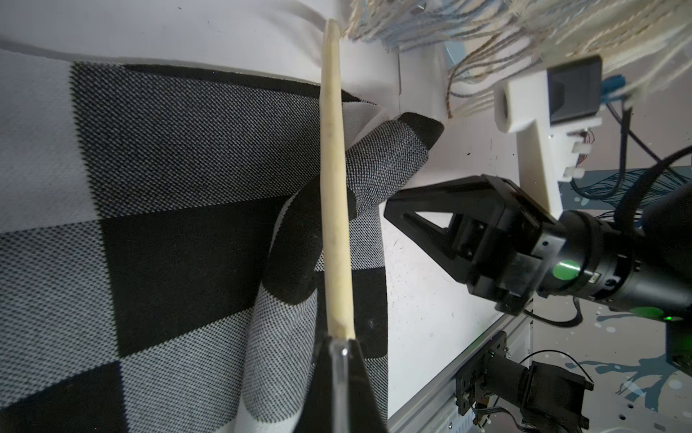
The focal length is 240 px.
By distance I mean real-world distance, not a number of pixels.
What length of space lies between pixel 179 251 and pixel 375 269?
0.487ft

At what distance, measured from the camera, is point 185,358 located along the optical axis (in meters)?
0.156

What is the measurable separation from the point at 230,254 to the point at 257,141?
7.8 cm

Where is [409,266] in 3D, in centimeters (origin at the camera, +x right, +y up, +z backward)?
(8.8, -6.6, -31.0)

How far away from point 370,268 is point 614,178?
26.24 inches

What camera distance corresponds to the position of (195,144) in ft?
0.503

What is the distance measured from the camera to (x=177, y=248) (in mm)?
150

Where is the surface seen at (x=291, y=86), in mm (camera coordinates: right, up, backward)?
(-40, 94, -195)

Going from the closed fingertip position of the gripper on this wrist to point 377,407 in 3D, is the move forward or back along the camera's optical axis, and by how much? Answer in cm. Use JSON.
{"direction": "back", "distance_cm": 3.1}

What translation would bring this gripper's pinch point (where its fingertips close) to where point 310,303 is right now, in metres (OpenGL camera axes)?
(-0.021, -0.007, -0.068)

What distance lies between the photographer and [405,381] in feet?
1.038

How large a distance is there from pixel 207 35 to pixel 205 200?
0.336 ft

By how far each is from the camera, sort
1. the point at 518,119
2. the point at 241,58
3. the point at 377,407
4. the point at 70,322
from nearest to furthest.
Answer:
the point at 377,407
the point at 70,322
the point at 518,119
the point at 241,58

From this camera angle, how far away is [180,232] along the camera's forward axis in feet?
0.495

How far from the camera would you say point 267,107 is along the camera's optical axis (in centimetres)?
18.1

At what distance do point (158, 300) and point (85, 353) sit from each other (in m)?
0.037

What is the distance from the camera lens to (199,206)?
0.157m

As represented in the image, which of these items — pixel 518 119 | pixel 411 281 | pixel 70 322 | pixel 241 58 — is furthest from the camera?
pixel 411 281

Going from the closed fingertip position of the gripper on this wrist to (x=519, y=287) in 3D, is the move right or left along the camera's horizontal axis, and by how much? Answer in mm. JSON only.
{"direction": "right", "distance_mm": 111}

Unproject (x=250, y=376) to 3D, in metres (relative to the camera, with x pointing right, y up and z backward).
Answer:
(-0.062, -0.104, -0.164)

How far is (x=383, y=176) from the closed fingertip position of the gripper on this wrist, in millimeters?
116

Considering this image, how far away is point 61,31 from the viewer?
0.398 ft

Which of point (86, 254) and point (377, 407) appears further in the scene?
point (86, 254)

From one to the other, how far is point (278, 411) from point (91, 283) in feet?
0.431

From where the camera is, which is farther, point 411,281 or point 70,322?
point 411,281

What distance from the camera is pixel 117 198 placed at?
131 mm

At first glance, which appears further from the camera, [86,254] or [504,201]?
[504,201]
